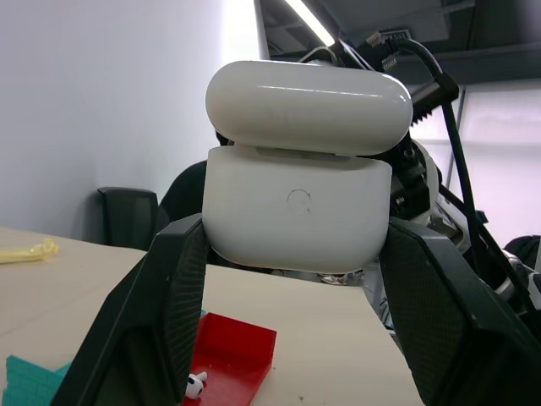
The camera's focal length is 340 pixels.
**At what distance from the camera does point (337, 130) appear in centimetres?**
7.9

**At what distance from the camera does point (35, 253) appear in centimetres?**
55.5

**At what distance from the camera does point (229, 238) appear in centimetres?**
8.9

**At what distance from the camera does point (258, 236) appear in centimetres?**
8.8

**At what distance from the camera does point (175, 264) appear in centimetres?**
6.8

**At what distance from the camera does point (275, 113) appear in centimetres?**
7.7

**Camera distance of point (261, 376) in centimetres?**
31.0

